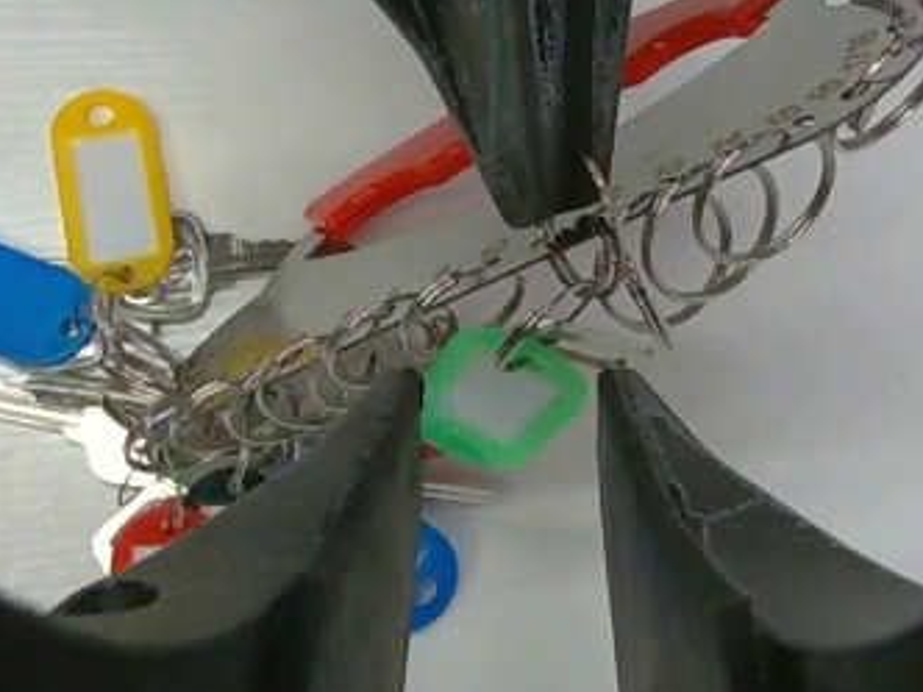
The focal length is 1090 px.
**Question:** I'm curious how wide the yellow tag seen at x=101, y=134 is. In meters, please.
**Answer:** 0.022 m

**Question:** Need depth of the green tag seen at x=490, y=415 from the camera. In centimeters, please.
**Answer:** 15.8 cm

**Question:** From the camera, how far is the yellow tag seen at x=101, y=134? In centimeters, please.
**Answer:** 23.7 cm

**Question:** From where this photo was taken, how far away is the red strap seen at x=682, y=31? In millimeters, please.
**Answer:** 200 mm

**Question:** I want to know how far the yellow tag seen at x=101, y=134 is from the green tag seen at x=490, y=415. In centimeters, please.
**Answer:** 12.9 cm

